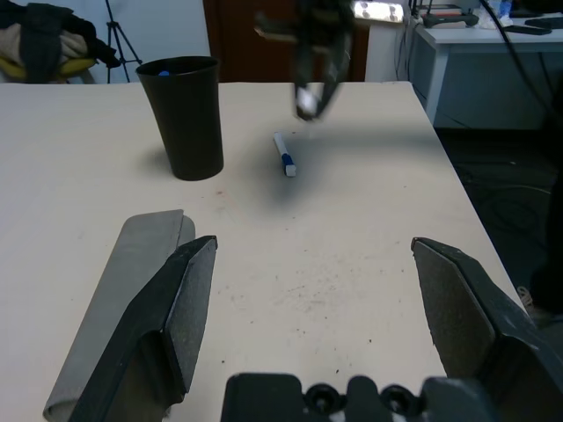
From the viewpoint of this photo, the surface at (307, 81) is 28.5 cm away.
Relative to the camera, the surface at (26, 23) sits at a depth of 132.9 cm.
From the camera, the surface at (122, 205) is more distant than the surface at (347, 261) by 8.2 cm.
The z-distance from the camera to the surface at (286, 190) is 35.6 cm.
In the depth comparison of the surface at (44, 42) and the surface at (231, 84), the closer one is the surface at (231, 84).
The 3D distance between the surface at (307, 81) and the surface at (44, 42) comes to 151.7 cm.
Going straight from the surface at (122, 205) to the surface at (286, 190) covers 16.6 cm.
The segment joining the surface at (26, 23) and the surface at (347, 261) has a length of 167.2 cm.
